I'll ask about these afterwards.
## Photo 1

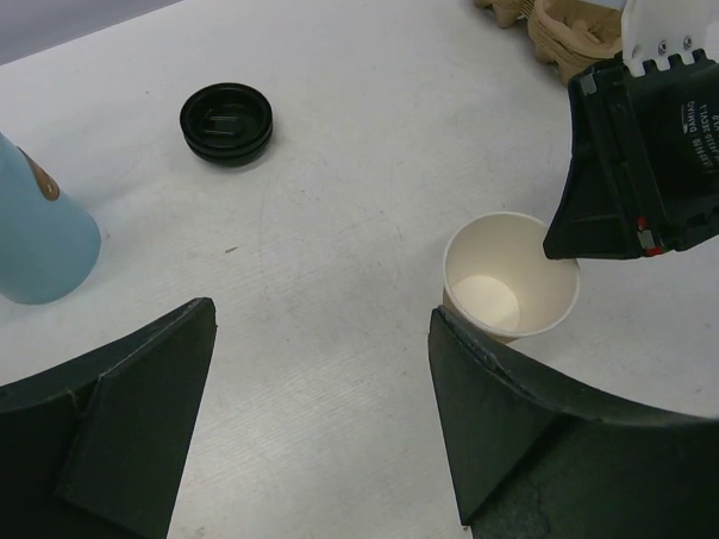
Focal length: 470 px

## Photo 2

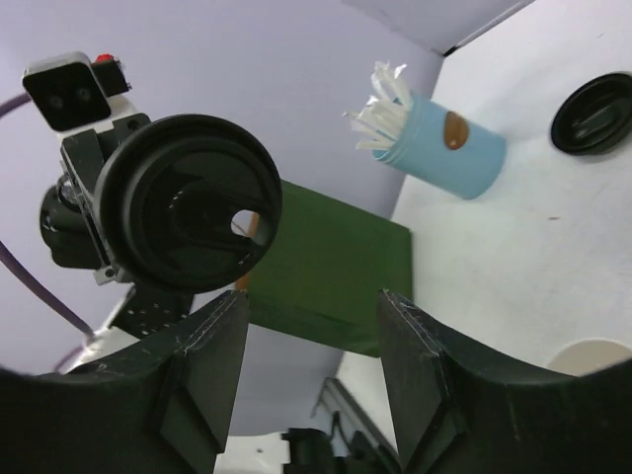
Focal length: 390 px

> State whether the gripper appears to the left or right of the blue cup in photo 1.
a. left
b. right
b.
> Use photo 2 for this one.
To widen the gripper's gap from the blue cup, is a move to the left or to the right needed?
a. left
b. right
a.
